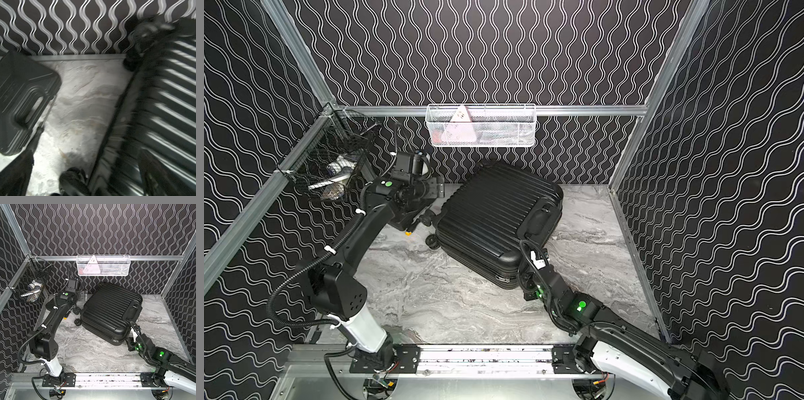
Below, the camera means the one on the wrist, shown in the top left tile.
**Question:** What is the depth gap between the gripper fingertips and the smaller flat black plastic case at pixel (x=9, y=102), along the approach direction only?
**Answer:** 20.6 centimeters

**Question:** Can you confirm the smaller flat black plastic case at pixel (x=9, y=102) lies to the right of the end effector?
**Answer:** No

